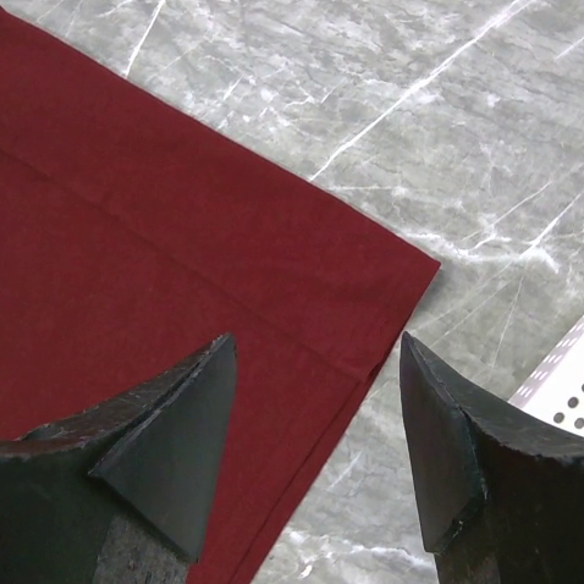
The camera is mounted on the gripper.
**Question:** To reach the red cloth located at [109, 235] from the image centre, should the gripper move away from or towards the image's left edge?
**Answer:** towards

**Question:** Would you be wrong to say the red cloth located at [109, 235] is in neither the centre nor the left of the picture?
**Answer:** yes

